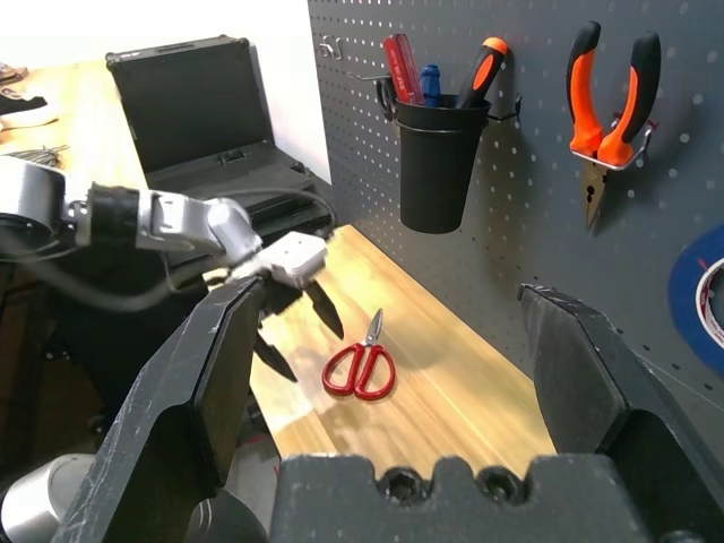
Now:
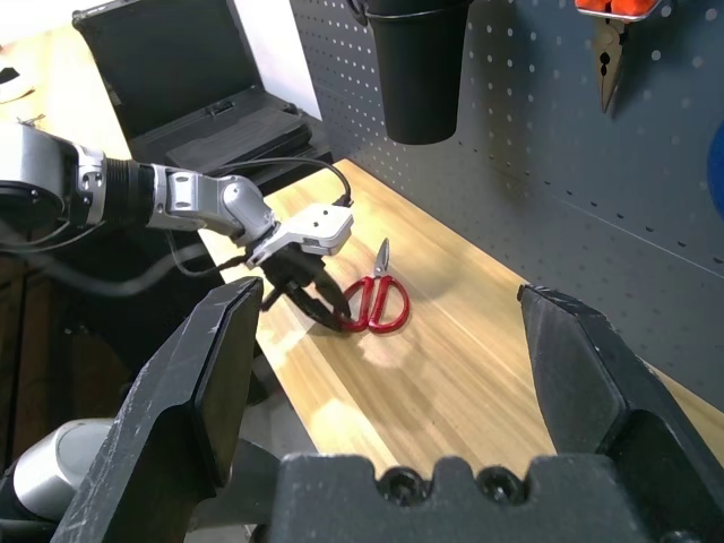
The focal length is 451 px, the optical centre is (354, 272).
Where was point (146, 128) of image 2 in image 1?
[160, 165]
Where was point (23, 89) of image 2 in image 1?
[47, 117]
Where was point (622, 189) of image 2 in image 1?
[599, 294]
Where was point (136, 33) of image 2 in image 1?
[164, 80]
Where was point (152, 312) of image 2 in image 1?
[138, 346]
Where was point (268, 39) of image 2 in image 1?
[287, 102]
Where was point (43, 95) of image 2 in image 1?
[67, 125]
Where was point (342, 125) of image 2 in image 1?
[351, 194]
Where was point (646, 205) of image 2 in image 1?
[618, 311]
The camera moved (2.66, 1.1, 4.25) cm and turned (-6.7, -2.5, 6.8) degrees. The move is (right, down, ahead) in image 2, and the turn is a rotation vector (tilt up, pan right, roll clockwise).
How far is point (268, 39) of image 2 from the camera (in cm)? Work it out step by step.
Match in image 1: (287, 102)
Lens distortion: small
Corrected for the turn = (287, 102) rotated by (6.7, 2.5, -6.8) degrees = (280, 49)
Shift in x = 280 - 268 = 12 px
Pixels from centre = 280 - 354 = -74 px
Depth = (focal length * move right - pixels from centre * move ahead) / shift = (451 * 2.66 - (-74) * 4.25) / 12 = (1199.66 - (-314.5)) / 12 = 1514.16 / 12 = 126.2 cm
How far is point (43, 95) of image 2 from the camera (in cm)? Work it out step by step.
Match in image 1: (67, 125)
Lens distortion: small
Corrected for the turn = (67, 125) rotated by (6.7, 2.5, -6.8) degrees = (64, 104)
Shift in x = 64 - 43 = 21 px
Pixels from centre = 64 - 354 = -290 px
Depth = (focal length * move right - pixels from centre * move ahead) / shift = (451 * 2.66 - (-290) * 4.25) / 21 = (1199.66 - (-1232.5)) / 21 = 2432.16 / 21 = 115.8 cm
